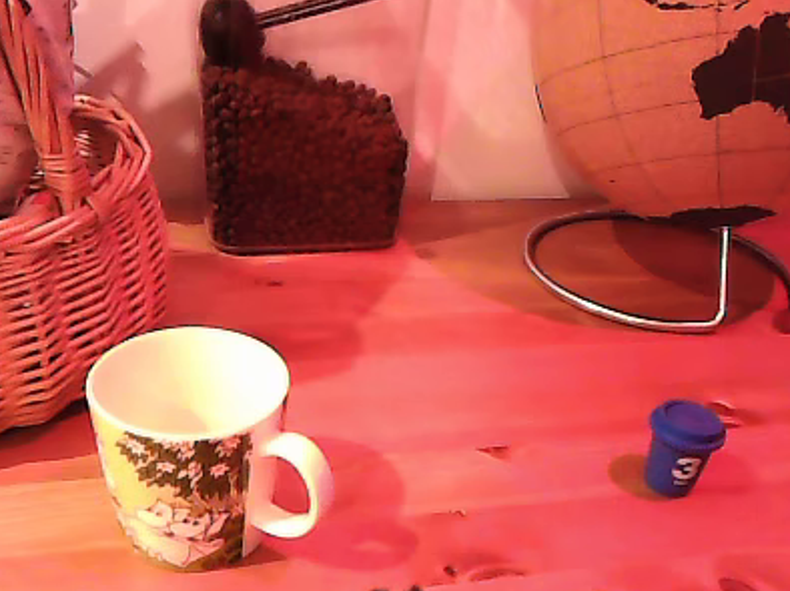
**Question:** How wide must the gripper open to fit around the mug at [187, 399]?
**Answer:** around 8.0 cm

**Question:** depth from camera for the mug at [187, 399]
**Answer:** around 42.2 cm

